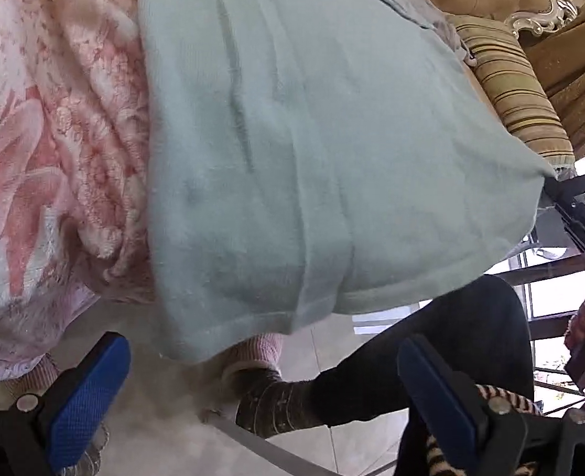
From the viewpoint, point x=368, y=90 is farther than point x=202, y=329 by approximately 4.4 cm.
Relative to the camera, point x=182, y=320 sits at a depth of 13.0 cm.
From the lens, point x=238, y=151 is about 13.0 cm away.
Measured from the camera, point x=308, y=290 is 15.5 cm away.
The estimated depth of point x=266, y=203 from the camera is 13.6 cm.
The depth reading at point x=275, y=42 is 14.2 cm.
